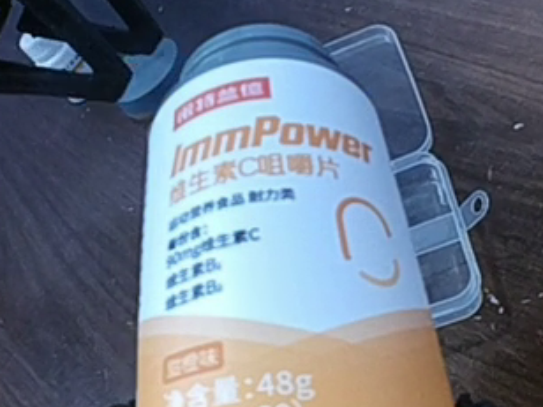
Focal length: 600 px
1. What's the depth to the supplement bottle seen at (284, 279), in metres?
0.09 metres
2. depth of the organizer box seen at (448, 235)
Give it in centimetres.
20 centimetres
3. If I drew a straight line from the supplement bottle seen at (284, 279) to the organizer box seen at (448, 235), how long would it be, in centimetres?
13 centimetres
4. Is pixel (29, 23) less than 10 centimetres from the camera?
Nope
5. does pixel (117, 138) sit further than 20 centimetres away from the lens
Yep
